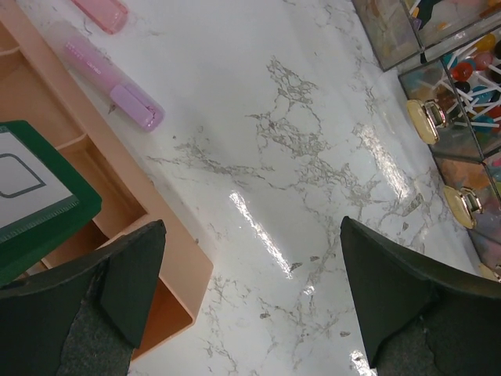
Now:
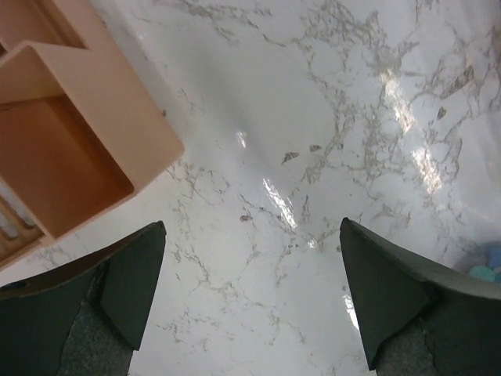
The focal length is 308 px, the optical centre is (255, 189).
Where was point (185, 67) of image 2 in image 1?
[212, 208]
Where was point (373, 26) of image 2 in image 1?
[347, 172]
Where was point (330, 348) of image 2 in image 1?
out of view
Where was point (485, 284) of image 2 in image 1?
on the gripper
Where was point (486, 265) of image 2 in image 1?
hidden
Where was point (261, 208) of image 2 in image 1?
[276, 307]
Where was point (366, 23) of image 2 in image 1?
[341, 171]
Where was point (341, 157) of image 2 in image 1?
[335, 263]
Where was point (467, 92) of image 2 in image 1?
[421, 210]
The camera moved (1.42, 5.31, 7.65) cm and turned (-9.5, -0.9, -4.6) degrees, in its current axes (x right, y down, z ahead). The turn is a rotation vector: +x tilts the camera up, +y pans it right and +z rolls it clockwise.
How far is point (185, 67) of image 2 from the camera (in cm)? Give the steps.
Same point in image 1: (212, 208)
Lens distortion: small
Corrected for the turn = (212, 208) rotated by (9.5, 0.9, 4.6) degrees = (217, 154)
Disparity in y = 154 - 67 = 87 px
Pixels from centre = 154 - 189 = -35 px
Depth = (focal length × move down - pixels from centre × move ahead) / disparity = (308 × 5.31 - (-35) × 7.65) / 87 = (1635.48 - (-267.75)) / 87 = 1903.23 / 87 = 21.9 cm
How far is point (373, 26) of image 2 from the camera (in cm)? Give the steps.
Same point in image 1: (347, 172)
Lens distortion: small
Corrected for the turn = (347, 172) rotated by (9.5, 0.9, 4.6) degrees = (358, 128)
Disparity in y = 128 - 26 = 102 px
Pixels from centre = 128 - 189 = -61 px
Depth = (focal length × move down - pixels from centre × move ahead) / disparity = (308 × 5.31 - (-61) × 7.65) / 102 = (1635.48 - (-466.65)) / 102 = 2102.13 / 102 = 20.6 cm
